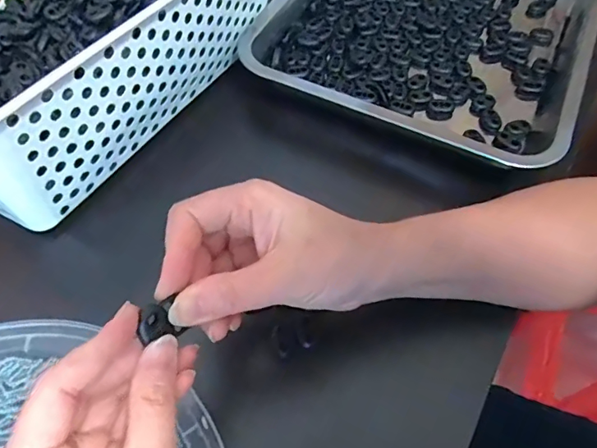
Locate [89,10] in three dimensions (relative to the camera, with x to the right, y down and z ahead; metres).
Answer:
(-0.167, -0.173, 0.397)

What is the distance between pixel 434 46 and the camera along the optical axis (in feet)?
1.536

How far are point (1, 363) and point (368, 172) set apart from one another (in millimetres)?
291

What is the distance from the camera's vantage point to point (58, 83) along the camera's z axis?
10.98 inches

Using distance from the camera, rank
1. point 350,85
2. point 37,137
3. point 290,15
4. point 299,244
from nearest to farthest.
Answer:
point 299,244 → point 37,137 → point 350,85 → point 290,15

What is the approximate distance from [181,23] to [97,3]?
0.106 meters

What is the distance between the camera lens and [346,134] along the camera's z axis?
40.7 centimetres

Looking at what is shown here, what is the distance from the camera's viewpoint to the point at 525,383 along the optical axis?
799mm

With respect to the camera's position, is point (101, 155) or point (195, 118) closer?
point (101, 155)

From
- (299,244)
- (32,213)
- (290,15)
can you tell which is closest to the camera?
(299,244)

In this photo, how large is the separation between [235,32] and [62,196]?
191 mm

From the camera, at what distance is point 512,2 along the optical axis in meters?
0.532

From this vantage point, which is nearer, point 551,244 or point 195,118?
point 551,244

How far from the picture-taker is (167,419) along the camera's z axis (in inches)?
7.84

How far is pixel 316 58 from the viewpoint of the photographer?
0.451 m

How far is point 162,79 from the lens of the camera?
13.90 inches

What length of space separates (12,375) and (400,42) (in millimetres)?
411

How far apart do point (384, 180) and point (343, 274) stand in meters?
0.196

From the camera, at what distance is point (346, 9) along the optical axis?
1.615 feet

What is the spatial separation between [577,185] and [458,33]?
0.227 metres

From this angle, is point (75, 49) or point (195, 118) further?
point (195, 118)

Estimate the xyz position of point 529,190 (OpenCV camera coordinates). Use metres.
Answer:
(0.154, -0.023, 0.324)

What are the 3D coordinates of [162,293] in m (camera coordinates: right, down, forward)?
(-0.060, 0.030, 0.221)
